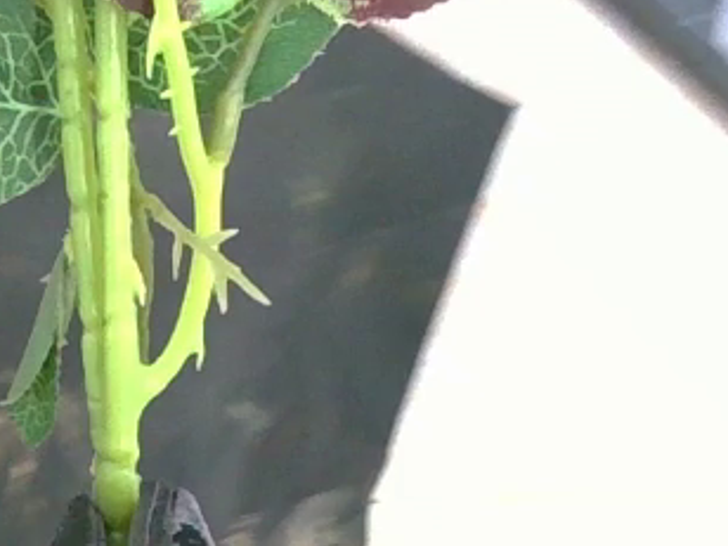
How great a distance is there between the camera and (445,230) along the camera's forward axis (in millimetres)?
312

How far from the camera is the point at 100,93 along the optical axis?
0.382ft

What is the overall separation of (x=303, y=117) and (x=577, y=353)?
14.3 centimetres

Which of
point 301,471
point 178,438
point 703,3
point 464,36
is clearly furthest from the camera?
point 703,3

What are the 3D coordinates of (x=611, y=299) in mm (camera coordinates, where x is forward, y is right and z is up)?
(386, 83, -10)

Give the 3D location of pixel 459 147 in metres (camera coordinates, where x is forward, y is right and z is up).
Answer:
(0.315, 0.026, 0.036)

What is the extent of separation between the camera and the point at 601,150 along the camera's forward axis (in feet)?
1.261

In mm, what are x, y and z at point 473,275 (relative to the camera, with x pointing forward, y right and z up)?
(335, 32, -1)

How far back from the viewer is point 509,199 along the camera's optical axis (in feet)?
1.144

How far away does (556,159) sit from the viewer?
367 millimetres

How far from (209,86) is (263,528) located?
6.76 inches

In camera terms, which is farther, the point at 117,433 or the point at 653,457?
the point at 653,457

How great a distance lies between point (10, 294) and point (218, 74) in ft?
0.393

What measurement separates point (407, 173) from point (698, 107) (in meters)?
0.169

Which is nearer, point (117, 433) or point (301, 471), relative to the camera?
point (117, 433)

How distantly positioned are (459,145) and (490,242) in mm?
40

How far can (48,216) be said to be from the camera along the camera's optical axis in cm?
22.6

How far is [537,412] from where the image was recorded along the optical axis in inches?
13.98

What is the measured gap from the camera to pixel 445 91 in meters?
0.313

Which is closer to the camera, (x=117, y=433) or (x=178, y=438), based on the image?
(x=117, y=433)

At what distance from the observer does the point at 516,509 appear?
345 mm

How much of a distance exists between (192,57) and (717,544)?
0.374 m

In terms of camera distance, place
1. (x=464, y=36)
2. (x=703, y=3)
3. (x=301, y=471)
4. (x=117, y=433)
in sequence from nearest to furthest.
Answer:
(x=117, y=433) < (x=301, y=471) < (x=464, y=36) < (x=703, y=3)
